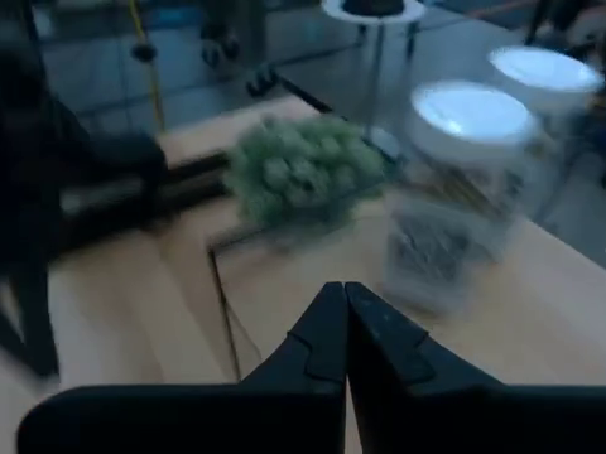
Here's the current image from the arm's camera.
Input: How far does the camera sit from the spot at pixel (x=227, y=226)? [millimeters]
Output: About 476 mm.
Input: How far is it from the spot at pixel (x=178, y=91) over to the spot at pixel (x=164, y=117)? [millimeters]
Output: About 322 mm.
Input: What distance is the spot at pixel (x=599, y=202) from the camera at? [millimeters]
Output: About 1698 mm.
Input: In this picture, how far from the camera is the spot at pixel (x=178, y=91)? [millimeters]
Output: About 2397 mm.
